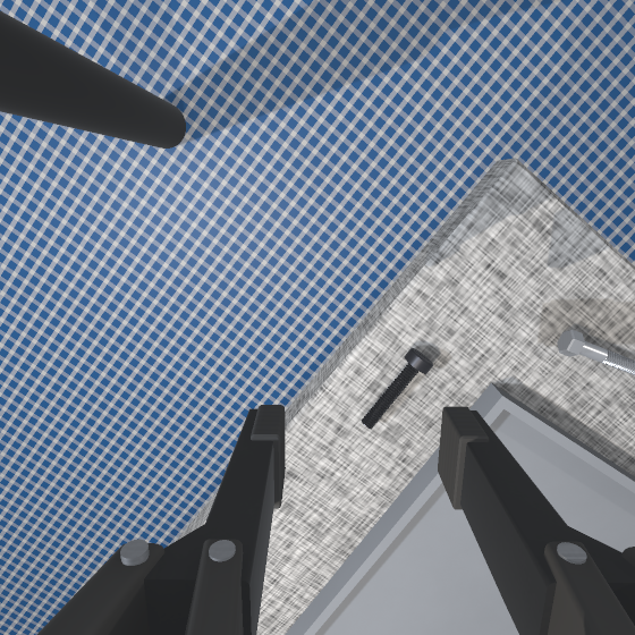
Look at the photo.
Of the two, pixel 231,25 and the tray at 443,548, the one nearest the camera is the tray at 443,548.
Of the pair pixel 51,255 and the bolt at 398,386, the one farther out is pixel 51,255.
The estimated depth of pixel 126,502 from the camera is 123 cm.
